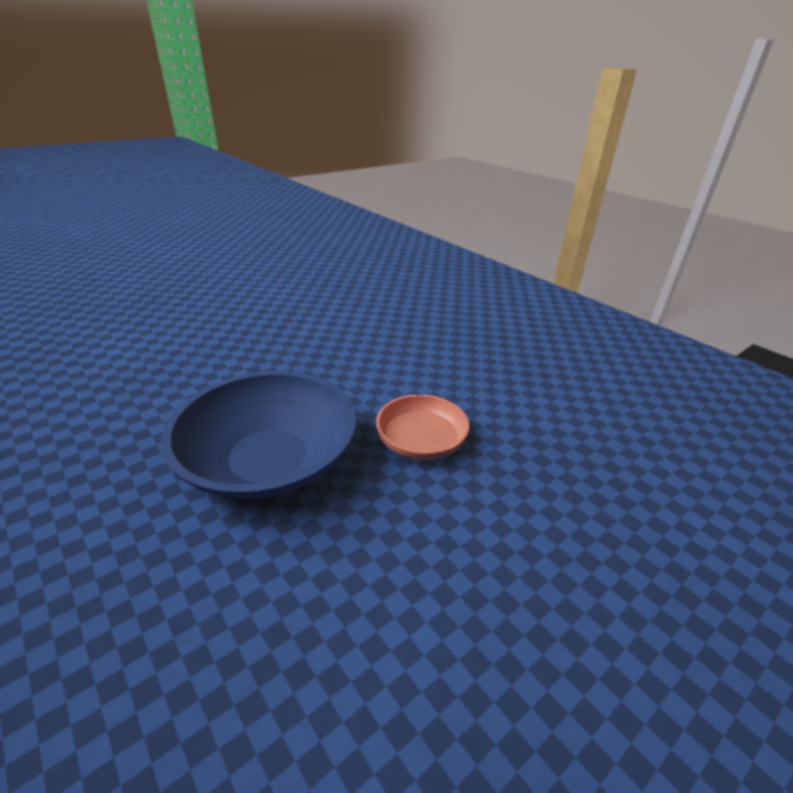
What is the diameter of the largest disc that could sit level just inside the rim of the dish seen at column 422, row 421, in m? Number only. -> 0.052
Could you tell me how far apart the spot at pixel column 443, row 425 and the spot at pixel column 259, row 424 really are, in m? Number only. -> 0.114
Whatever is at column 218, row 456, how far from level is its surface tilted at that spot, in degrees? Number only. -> 30
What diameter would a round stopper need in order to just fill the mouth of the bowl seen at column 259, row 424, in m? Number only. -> 0.093
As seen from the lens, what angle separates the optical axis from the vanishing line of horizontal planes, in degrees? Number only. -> 36
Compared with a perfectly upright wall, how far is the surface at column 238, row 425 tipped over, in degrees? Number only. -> 58
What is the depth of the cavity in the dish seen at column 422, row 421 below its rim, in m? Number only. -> 0.009
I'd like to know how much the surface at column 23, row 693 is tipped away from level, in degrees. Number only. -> 0
